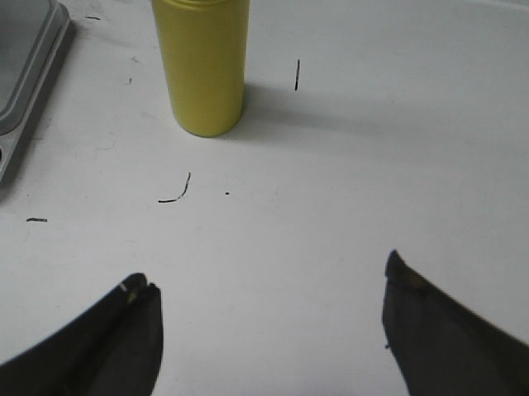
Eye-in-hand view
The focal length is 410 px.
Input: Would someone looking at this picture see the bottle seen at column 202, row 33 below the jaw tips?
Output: no
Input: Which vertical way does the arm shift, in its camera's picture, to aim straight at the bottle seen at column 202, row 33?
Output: up
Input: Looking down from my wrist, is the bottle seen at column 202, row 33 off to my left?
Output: yes
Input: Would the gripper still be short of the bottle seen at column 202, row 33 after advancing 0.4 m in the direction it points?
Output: no
